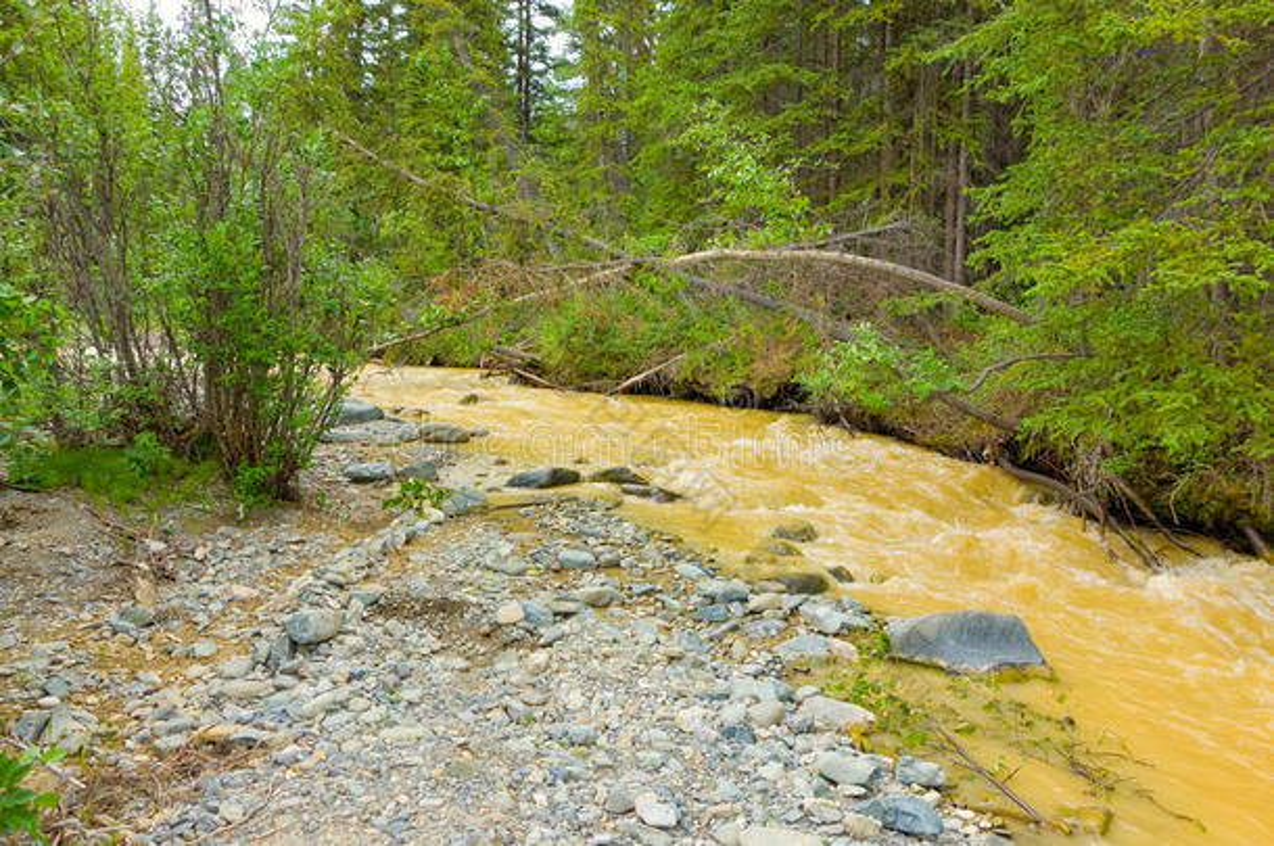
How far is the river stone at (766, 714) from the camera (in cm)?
360.0
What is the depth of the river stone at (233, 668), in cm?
364.3
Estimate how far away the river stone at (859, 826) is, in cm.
276.6
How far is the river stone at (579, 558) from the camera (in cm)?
563.7
